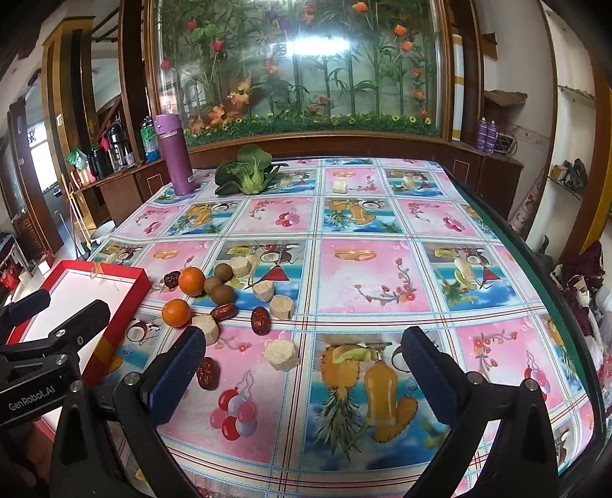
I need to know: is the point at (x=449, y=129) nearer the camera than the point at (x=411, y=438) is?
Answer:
nope
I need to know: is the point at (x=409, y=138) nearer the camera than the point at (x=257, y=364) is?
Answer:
nope
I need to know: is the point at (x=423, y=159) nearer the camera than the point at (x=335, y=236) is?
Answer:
nope
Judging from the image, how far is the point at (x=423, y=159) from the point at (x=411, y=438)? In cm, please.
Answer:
142.9
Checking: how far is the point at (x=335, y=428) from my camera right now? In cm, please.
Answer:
14.0
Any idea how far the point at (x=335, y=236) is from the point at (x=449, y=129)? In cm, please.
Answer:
134.3
